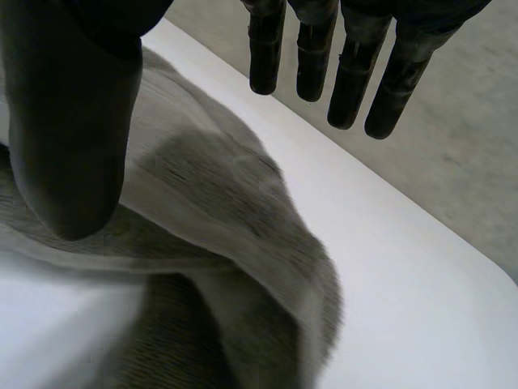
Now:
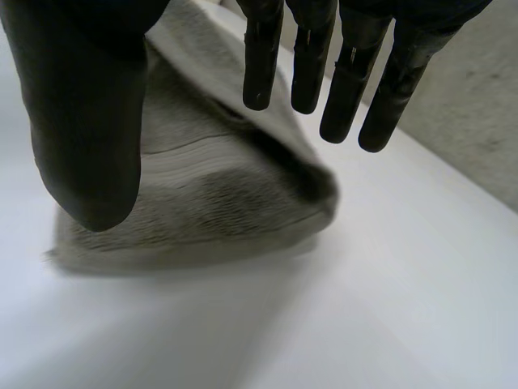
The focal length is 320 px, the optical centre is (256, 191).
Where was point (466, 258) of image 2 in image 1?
[312, 210]
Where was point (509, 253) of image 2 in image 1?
[356, 204]
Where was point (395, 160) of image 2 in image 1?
[264, 127]
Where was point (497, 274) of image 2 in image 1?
[338, 221]
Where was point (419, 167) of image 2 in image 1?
[289, 134]
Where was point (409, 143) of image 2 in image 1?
[285, 114]
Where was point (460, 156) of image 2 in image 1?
[329, 124]
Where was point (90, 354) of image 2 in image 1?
out of view
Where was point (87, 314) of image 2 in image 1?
out of view
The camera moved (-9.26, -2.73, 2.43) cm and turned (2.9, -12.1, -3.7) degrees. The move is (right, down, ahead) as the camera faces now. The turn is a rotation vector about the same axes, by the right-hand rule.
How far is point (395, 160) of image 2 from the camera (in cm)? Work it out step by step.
In image 1: (264, 127)
Lens distortion: small
With the camera's turn undone = (264, 127) rotated by (-2.9, 12.1, 3.7) degrees = (336, 145)
Parallax in x = 336 - 395 = -59 px
Pixels from centre = 336 - 256 = 80 px
Depth = (focal length * move right - pixels from centre * move ahead) / parallax = (320 * (-9.26) - 80 * 2.43) / (-59) = (-2963.2 - 194.4) / (-59) = -3157.6 / (-59) = 53.5 cm
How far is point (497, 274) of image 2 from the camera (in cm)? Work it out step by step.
In image 1: (338, 221)
Lens distortion: small
With the camera's turn undone = (338, 221) rotated by (-2.9, 12.1, 3.7) degrees = (413, 249)
Parallax in x = 413 - 497 = -84 px
Pixels from centre = 413 - 256 = 157 px
Depth = (focal length * move right - pixels from centre * move ahead) / parallax = (320 * (-9.26) - 157 * 2.43) / (-84) = (-2963.2 - 381.51) / (-84) = -3344.71 / (-84) = 39.8 cm
